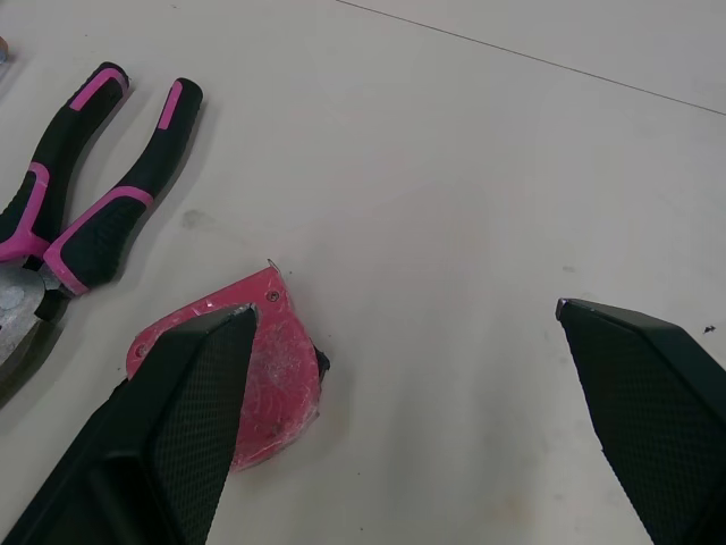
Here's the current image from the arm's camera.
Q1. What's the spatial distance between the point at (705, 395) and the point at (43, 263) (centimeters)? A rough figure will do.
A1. Best guess: 19 cm.

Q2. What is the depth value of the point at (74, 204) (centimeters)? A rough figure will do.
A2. Somewhere near 18 cm.

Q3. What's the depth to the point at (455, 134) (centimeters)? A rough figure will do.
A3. The camera is 21 cm from the point at (455, 134).

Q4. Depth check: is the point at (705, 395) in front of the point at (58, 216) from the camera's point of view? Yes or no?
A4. Yes

